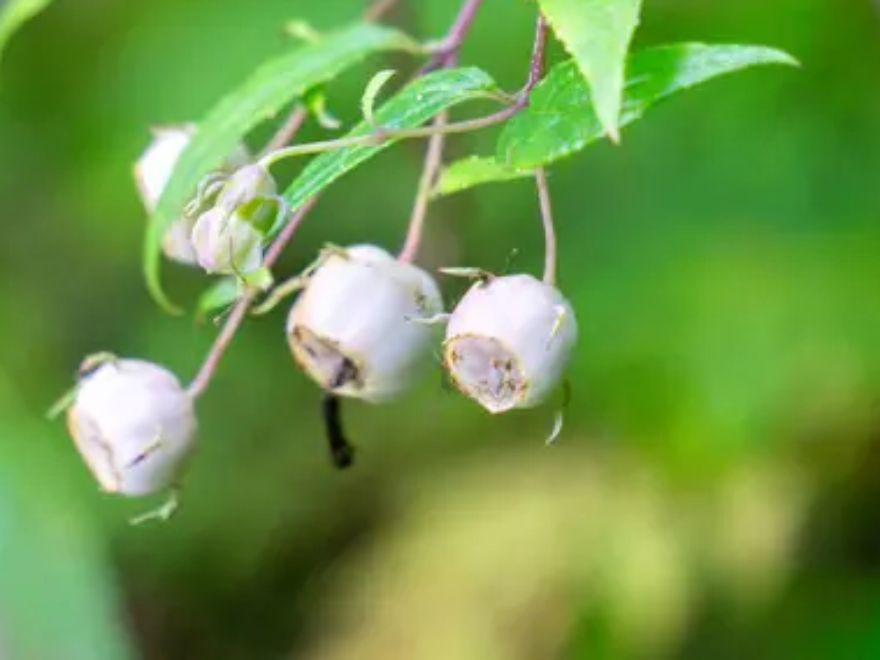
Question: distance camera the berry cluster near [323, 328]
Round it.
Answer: 0.17 metres.

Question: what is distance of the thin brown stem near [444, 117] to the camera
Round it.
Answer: 0.20 metres.

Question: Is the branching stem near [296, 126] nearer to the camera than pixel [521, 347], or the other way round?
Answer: Pixel [521, 347].

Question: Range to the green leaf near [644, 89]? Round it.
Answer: 0.17 metres.

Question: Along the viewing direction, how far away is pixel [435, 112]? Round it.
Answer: 0.17 metres.

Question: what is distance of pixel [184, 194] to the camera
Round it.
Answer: 0.18 metres.

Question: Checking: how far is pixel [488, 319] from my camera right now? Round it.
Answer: 0.17 metres.

